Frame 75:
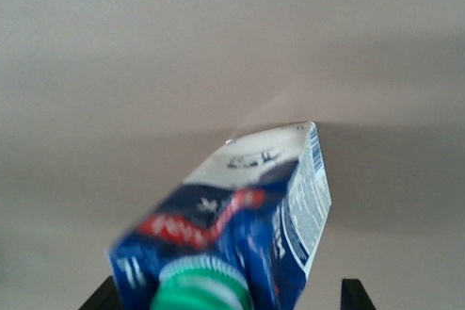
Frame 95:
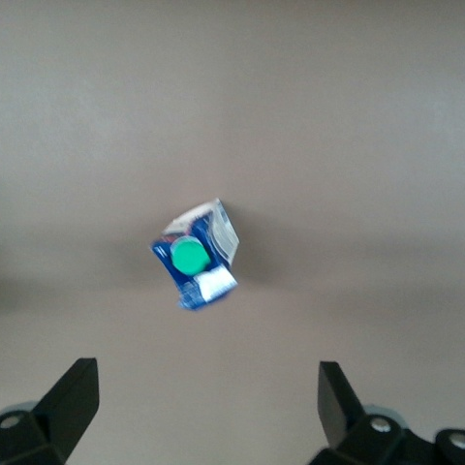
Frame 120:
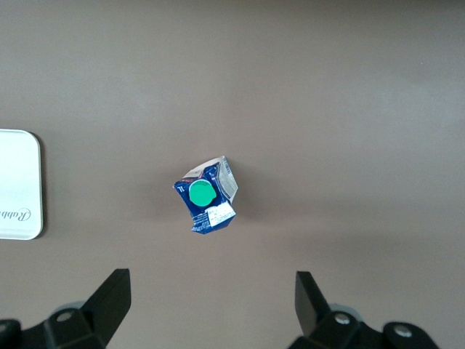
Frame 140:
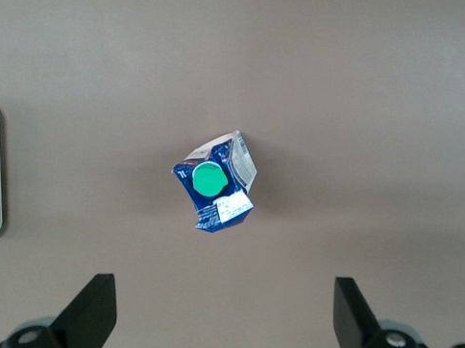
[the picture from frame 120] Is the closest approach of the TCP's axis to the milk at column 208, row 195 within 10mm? No
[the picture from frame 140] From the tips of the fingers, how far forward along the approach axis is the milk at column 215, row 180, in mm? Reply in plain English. Roughly 234mm.
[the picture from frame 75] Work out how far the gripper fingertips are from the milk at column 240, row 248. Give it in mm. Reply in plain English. 35mm away.
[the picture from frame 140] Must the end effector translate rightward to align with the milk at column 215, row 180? No
